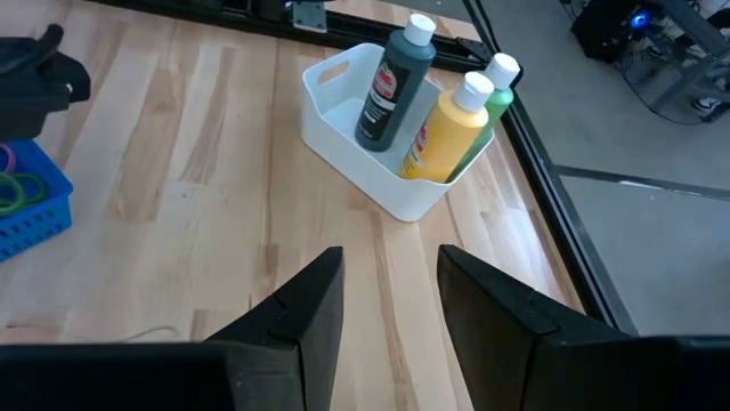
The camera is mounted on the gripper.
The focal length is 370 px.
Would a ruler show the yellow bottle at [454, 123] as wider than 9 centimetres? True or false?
False

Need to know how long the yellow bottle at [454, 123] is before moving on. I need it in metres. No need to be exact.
About 0.10 metres

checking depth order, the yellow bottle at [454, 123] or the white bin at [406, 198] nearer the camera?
The yellow bottle

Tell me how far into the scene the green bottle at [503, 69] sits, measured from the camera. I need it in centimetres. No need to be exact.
About 34 centimetres

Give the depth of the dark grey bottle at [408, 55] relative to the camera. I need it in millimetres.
About 357 millimetres

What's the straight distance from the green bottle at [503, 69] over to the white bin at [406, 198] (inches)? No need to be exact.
About 6 inches

